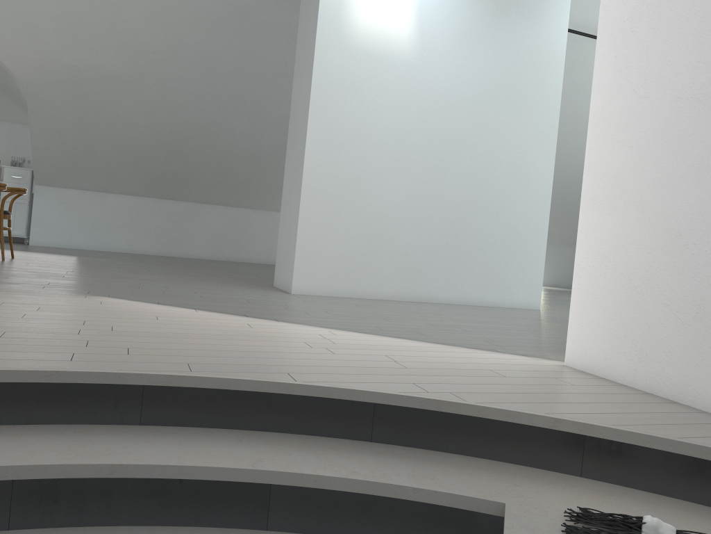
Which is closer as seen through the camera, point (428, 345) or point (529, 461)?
point (529, 461)

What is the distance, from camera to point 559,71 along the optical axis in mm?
6337

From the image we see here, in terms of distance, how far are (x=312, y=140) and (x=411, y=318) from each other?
1.96 meters

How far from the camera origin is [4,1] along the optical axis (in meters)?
6.79

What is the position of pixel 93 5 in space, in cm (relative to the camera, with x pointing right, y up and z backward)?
(-297, 275, -697)

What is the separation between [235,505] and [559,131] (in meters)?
9.15

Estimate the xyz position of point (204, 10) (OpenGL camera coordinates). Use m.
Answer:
(-1.77, 2.79, -7.20)

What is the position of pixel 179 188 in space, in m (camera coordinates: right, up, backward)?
(-2.78, 0.94, -9.73)

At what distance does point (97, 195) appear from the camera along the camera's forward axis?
955 centimetres

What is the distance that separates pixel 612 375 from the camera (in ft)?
8.98

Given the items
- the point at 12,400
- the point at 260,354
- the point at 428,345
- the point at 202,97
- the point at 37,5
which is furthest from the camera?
the point at 202,97

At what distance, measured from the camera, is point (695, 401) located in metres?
2.34

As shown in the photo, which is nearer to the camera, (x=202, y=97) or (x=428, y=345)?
(x=428, y=345)

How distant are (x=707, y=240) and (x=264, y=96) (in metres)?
6.89

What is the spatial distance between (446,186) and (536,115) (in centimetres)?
126

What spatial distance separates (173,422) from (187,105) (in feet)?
22.9

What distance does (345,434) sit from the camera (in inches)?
83.0

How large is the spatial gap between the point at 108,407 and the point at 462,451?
118 centimetres

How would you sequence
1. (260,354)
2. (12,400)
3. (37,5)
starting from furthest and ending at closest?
(37,5)
(260,354)
(12,400)

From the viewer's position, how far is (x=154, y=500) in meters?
1.73

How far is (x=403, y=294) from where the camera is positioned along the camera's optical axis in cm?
582

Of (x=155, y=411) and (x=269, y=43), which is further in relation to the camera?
(x=269, y=43)

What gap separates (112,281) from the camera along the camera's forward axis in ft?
16.5
